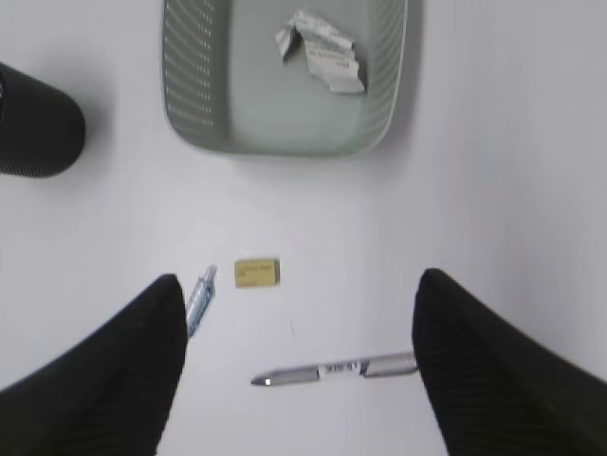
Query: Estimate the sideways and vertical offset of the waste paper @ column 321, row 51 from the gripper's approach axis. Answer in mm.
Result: 22 right; 34 up
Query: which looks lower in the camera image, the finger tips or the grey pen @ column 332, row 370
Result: The grey pen @ column 332, row 370.
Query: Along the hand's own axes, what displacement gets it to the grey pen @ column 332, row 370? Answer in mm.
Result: 28 right; 199 down; 188 forward
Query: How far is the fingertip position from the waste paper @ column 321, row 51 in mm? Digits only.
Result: 297
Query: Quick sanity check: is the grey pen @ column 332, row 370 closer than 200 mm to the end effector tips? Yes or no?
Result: No.
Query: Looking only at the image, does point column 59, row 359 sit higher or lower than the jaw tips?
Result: Lower.
